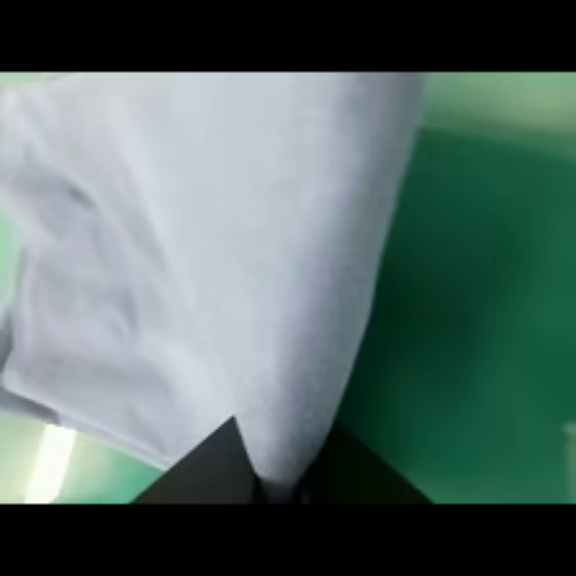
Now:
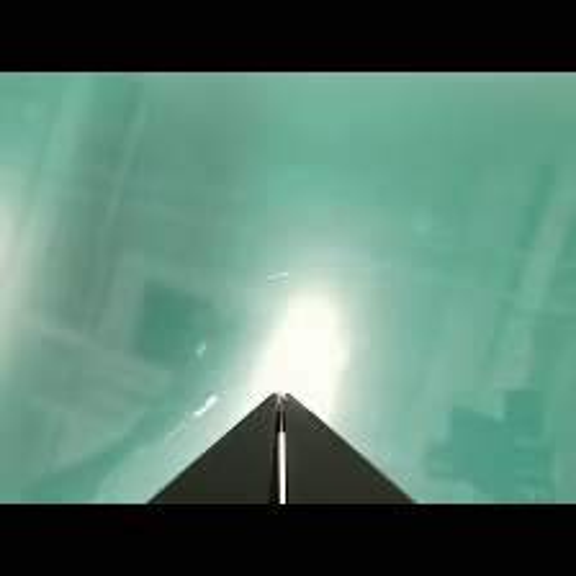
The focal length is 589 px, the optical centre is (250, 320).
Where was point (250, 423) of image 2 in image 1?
on the gripper
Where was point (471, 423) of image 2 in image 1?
out of view
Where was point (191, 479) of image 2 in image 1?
on the gripper
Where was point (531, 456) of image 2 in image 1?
out of view
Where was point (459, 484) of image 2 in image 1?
out of view
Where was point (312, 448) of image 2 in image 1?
on the gripper
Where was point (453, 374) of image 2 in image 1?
out of view
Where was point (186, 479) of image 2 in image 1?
on the gripper
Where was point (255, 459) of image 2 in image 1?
on the gripper
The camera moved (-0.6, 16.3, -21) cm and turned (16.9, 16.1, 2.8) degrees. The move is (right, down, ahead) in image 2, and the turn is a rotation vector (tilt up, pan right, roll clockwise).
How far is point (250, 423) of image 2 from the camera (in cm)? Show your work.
Match in image 1: it moves with the camera, so can't triangulate
Depth ~ 14.5 cm
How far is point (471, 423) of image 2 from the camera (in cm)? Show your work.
Match in image 1: out of view, so can't triangulate
Depth ~ 35.3 cm
